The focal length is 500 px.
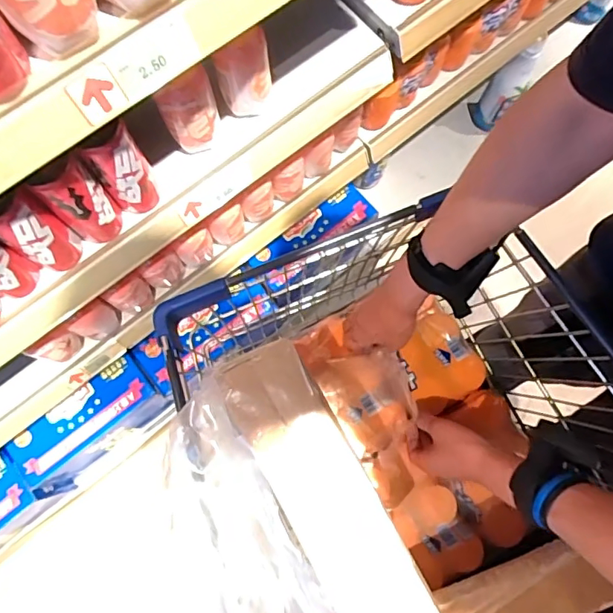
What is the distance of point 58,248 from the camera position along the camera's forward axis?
1.834ft

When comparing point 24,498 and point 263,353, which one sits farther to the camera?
point 24,498

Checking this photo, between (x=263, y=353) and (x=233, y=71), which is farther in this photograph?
(x=233, y=71)

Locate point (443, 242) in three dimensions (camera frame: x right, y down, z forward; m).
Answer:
(0.126, -0.060, 0.464)

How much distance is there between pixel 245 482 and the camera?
1.311ft

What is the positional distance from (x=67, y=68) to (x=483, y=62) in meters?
0.851

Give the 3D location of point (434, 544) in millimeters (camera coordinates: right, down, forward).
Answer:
(170, 315, 666)

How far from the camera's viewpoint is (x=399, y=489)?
0.670 meters

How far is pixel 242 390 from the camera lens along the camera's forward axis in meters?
0.406

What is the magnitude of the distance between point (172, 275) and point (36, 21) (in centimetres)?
52.4

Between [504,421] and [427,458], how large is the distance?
0.492ft

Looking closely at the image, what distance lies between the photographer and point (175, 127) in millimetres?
590

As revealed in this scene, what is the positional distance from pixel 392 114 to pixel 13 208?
688mm

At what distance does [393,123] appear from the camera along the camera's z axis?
36.84 inches

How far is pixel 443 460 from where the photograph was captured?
1.879 ft

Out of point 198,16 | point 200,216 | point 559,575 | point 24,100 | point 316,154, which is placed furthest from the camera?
point 316,154

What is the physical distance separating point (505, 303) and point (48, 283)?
83.0 centimetres

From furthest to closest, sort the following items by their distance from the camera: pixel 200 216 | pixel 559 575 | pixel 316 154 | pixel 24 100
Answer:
1. pixel 316 154
2. pixel 200 216
3. pixel 559 575
4. pixel 24 100

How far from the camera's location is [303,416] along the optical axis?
40.7 cm

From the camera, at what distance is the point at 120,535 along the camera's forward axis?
1260mm

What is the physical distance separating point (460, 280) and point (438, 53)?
557 mm

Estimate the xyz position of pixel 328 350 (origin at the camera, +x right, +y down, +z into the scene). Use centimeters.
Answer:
(3.0, 6.1, 69.0)

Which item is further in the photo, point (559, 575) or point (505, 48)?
point (505, 48)
